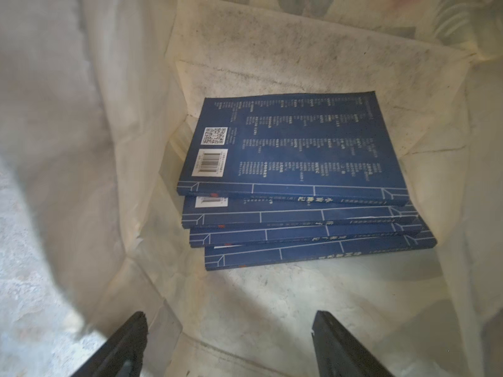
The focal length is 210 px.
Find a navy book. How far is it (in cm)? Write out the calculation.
Pixel: (210, 237)
Edge pixels: (189, 238), (421, 229)
Size in pixels = sqrt((421 - 189)^2 + (238 - 229)^2) = 232 px
True size: about 18.2 cm
Depth = focal length * true size / size in pixels = 210 * 18.2 / 232 = 16.5 cm
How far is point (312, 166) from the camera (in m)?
0.17
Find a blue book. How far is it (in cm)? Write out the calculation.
Pixel: (284, 147)
Edge pixels: (191, 142), (393, 149)
Size in pixels = sqrt((393 - 191)^2 + (149 - 142)^2) = 202 px
True size: about 17.4 cm
Depth = focal length * true size / size in pixels = 210 * 17.4 / 202 = 18.1 cm
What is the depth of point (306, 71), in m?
0.21
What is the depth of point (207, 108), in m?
0.22
